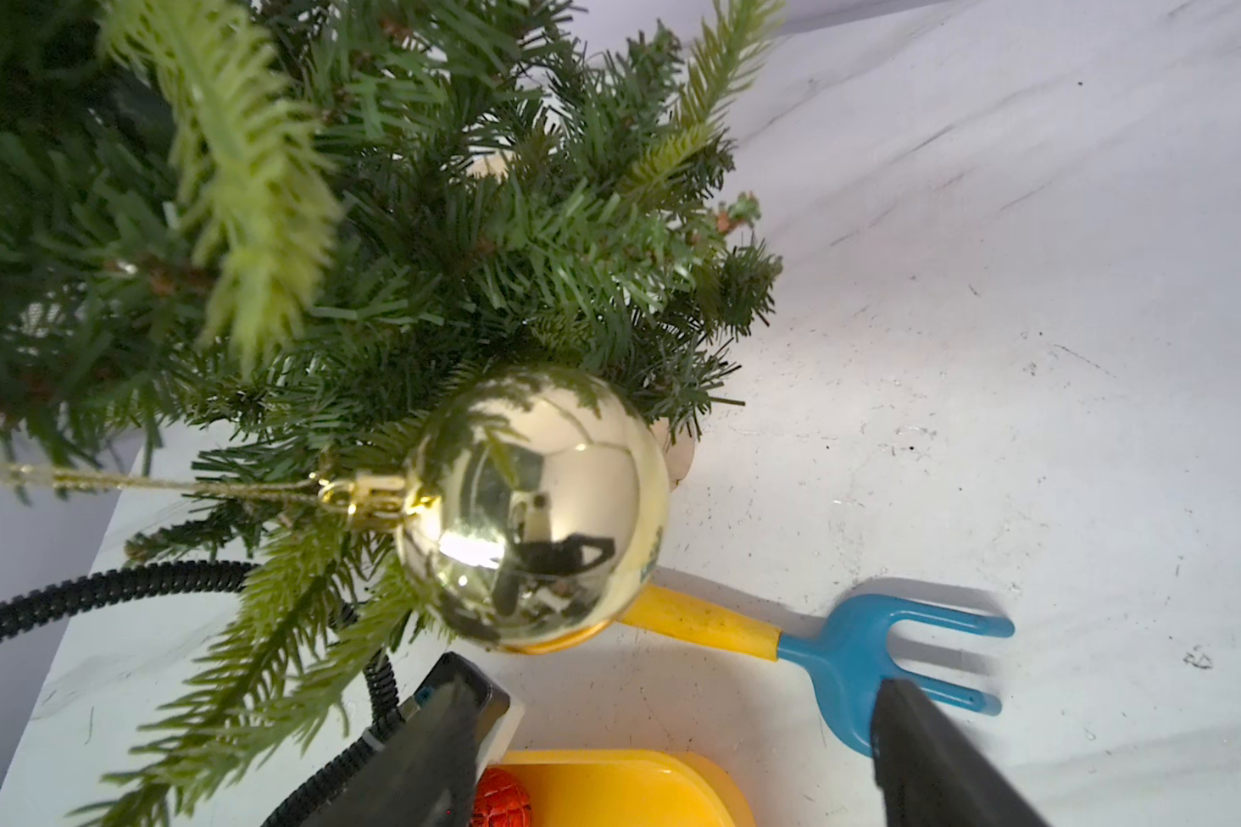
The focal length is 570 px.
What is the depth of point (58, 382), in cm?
9.8
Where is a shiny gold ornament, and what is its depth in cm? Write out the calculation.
Pixel: (533, 518)
Endpoints: (411, 481), (661, 534)
Size in the image = √((661 − 411)² + (534 − 481)²) = 256 px
Real size ≈ 5.3 cm
Distance from the camera = focal length × real size / size in the image = 570 × 5.3 / 256 = 11.8 cm
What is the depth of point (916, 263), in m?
0.37
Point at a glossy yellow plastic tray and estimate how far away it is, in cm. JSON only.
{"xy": [640, 818], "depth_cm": 32.5}
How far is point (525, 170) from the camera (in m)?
0.16
